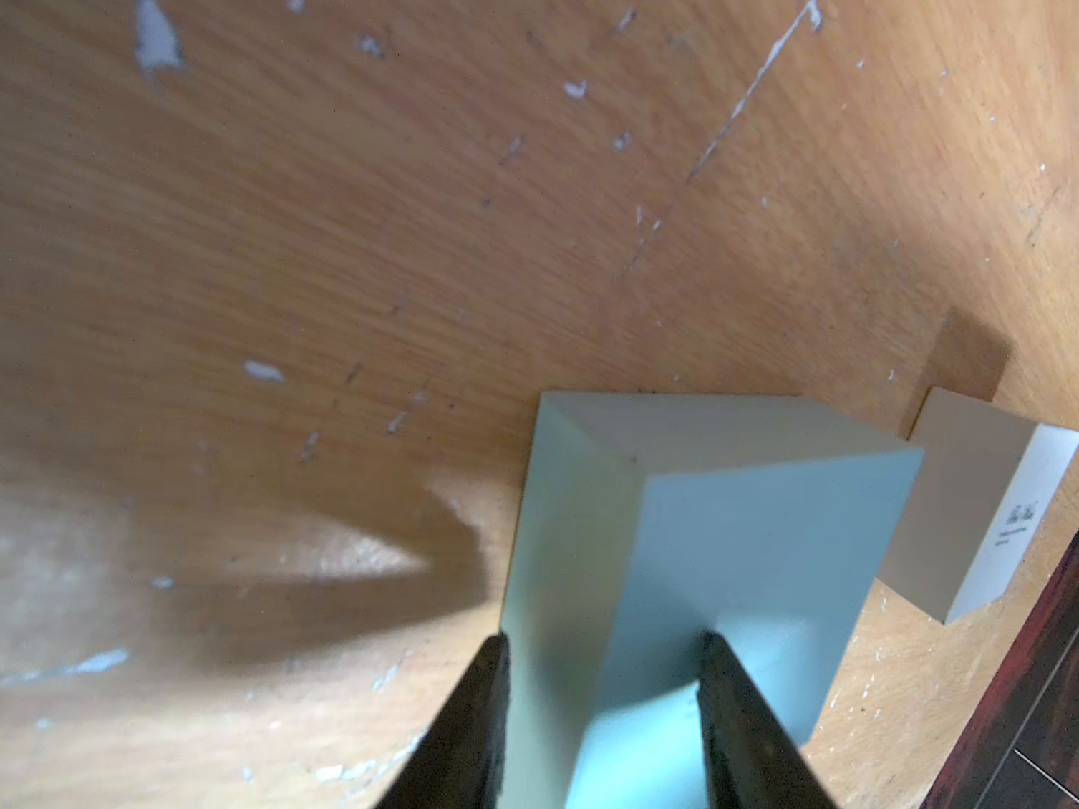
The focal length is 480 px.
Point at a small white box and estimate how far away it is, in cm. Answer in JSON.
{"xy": [999, 458], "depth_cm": 17.7}
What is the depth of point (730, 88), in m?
0.10
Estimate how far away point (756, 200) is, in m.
0.11
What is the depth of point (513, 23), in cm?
7.3
